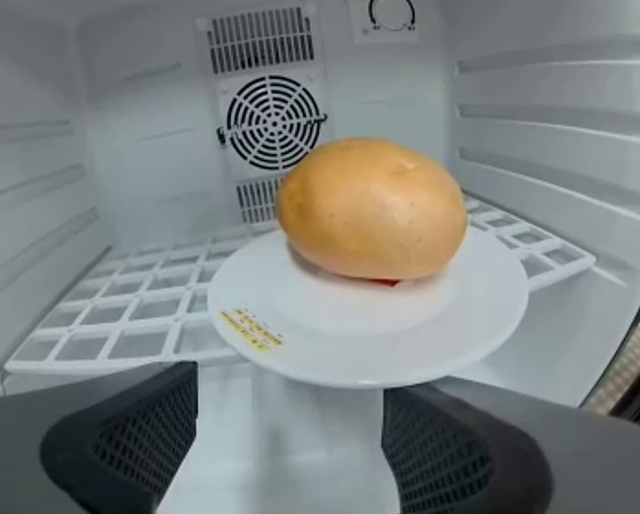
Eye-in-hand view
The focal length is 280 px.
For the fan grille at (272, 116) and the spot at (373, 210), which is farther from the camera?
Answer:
The fan grille
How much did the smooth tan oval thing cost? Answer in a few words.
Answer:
Can't tell from the photo.
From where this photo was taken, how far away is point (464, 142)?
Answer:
24.3 centimetres
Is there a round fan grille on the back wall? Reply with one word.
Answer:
Yes
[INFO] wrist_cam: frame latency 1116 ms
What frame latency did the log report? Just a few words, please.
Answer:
1116 ms
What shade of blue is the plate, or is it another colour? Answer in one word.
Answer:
White
